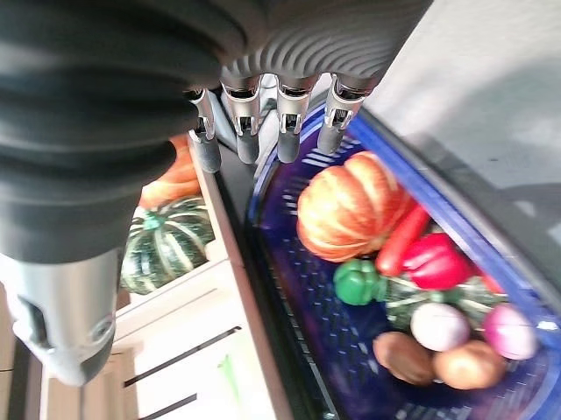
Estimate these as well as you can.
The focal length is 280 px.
Q1. Is the spot at (353, 345) out past 71 centimeters from the camera?
A1. No

Q2. Between the spot at (361, 272) and the spot at (252, 323), which is further from where the shot was taken?
A2. spot at (361, 272)

Q3. Compared with the spot at (447, 256), is the spot at (437, 114) closer to the camera?
A3. No

Q4. The spot at (341, 68) is how far from the camera in cm? Digits only.
A4. 8.9

Q5. depth from camera for the spot at (301, 21)
Report lengths in cm. Digits only.
A5. 6.3

Q6. need distance the spot at (252, 323) to the spot at (353, 345)
Report lengths in cm. Digits only.
A6. 19.6

